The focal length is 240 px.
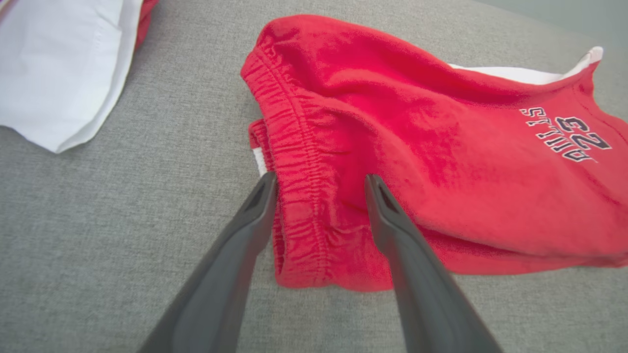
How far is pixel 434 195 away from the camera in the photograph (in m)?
0.116

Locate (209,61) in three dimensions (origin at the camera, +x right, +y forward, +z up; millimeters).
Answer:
(-73, 165, 75)

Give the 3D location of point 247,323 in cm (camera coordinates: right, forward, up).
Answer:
(-3.2, 11.1, -7.4)

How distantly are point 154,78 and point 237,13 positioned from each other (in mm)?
86

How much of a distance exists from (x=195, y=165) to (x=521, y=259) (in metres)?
0.193

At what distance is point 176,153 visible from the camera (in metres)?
0.135

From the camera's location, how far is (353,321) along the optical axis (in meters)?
0.118

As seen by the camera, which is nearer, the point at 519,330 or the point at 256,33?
the point at 519,330

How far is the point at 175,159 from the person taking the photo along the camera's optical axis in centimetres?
13.4

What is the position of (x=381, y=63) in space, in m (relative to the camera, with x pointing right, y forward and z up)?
(0.039, 0.139, 0.061)

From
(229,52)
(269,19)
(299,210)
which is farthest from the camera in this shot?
(269,19)

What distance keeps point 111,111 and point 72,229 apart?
7.0cm

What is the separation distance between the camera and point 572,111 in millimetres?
185

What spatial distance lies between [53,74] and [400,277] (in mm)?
203

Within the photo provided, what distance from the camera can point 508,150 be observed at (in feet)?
0.422

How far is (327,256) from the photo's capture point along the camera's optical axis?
0.348 ft

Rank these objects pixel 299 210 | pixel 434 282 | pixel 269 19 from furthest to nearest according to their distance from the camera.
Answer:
pixel 269 19
pixel 299 210
pixel 434 282

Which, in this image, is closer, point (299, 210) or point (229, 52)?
point (299, 210)

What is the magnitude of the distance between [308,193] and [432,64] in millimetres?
112

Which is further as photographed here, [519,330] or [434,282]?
[519,330]

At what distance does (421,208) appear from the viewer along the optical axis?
0.356 ft

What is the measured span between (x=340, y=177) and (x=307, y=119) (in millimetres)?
31

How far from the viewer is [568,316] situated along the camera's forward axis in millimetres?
134
